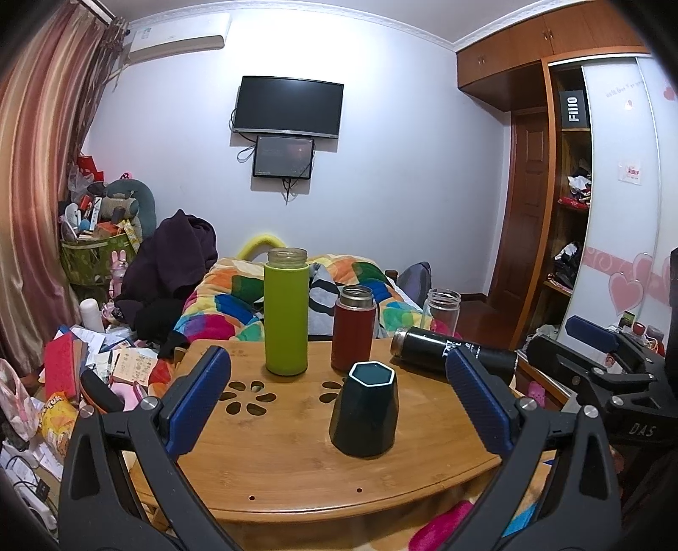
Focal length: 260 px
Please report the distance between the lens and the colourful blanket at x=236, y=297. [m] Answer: 0.835 metres
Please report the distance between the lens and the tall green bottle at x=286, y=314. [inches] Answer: 13.4 inches
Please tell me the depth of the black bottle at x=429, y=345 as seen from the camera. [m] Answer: 0.381 metres
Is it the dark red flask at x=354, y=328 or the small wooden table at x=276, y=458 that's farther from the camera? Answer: the dark red flask
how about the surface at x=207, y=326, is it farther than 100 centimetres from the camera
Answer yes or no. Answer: no
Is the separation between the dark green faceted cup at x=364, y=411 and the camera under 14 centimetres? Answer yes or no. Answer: no
